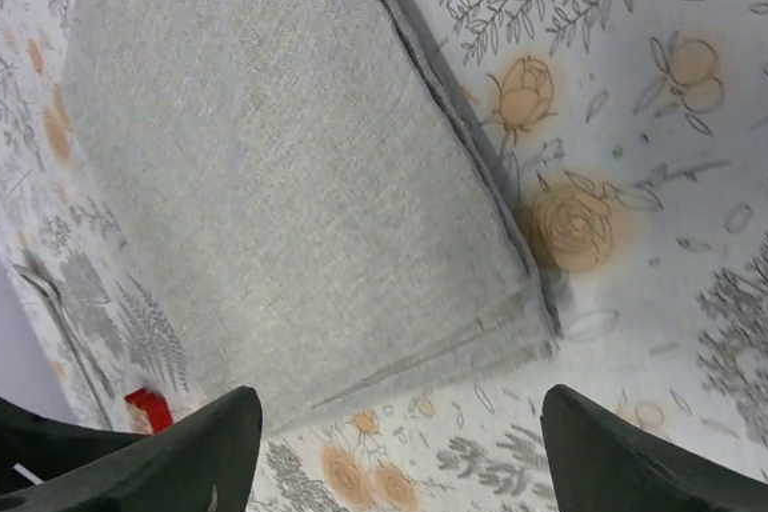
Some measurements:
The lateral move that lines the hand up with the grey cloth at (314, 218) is 3.8 centimetres to the left.
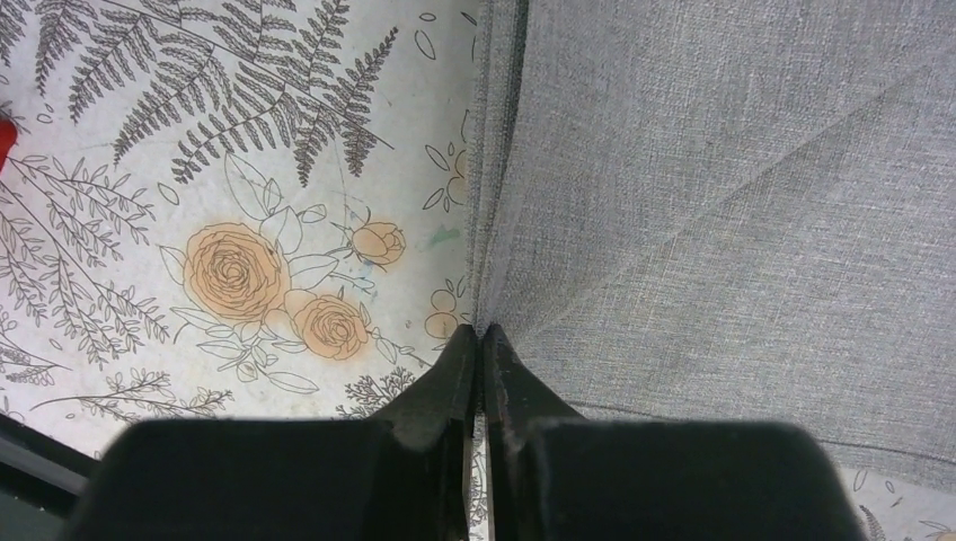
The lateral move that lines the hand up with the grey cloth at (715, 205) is 8.1 centimetres to the right.
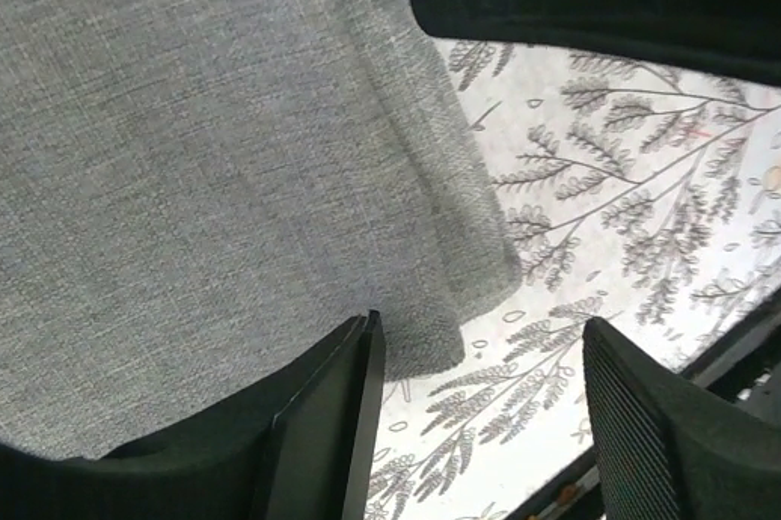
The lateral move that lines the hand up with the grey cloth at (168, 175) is 6.9 centimetres to the left.
